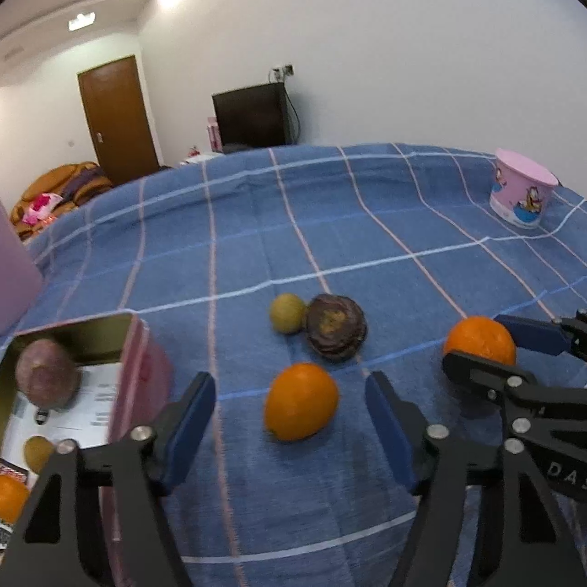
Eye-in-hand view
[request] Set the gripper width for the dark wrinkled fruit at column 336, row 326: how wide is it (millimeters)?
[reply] 37 millimeters
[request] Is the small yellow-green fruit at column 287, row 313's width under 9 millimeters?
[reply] No
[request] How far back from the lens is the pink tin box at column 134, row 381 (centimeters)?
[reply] 12.0 centimeters
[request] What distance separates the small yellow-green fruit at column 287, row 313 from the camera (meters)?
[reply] 0.173 meters
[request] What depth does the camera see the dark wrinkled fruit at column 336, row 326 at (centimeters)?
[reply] 15.7 centimeters
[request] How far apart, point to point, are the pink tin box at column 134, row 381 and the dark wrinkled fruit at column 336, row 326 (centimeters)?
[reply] 11.3 centimeters
